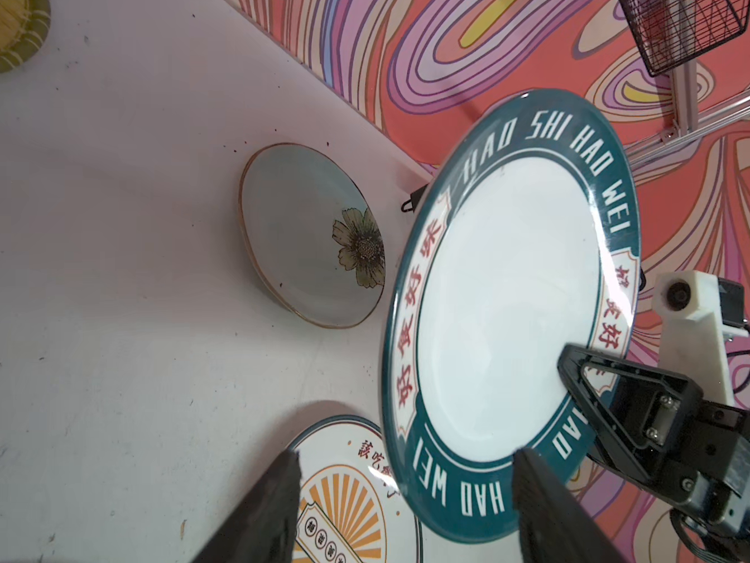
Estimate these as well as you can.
If the hand keeps moving straight where it points, how far until the fingertips are level with the pale green flower plate seen at <309, 231> (cm)? Use a full sentence.
Answer: Along the tool axis, the pale green flower plate seen at <309, 231> sits beyond the tool tip by 32.1 cm.
Does the pale green flower plate seen at <309, 231> lie left or right of the jaws? Use a full sentence.
Answer: With the gripper as reference, the pale green flower plate seen at <309, 231> sits to the left.
